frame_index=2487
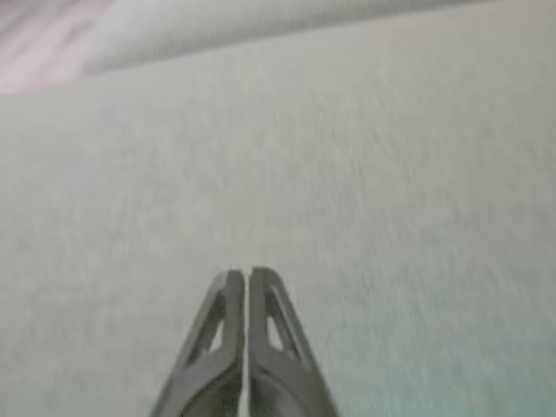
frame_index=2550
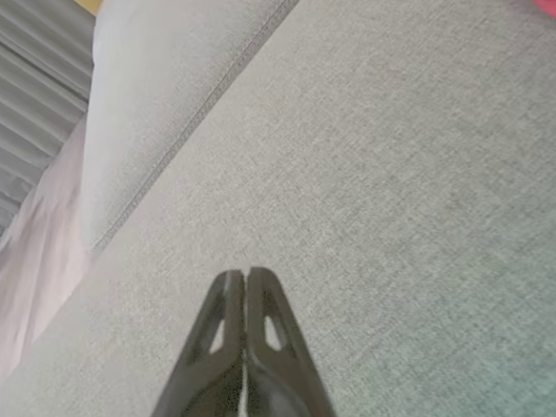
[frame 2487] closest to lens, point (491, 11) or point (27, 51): Point (491, 11)
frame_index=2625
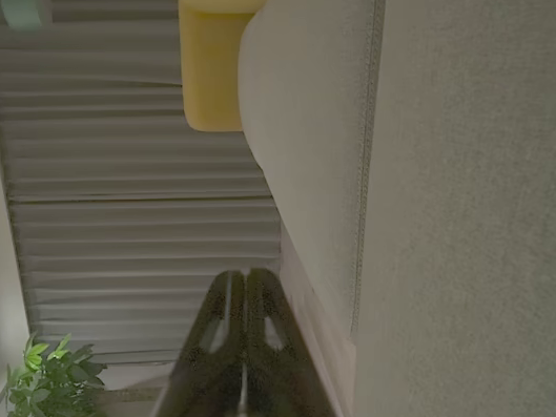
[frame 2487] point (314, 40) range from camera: 366 mm
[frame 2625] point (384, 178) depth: 375 mm
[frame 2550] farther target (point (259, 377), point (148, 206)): Point (148, 206)
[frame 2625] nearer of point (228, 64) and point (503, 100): Point (503, 100)
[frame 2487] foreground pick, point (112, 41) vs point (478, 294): Point (478, 294)
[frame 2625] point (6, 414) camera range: 3478 mm
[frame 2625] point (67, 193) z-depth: 3623 mm
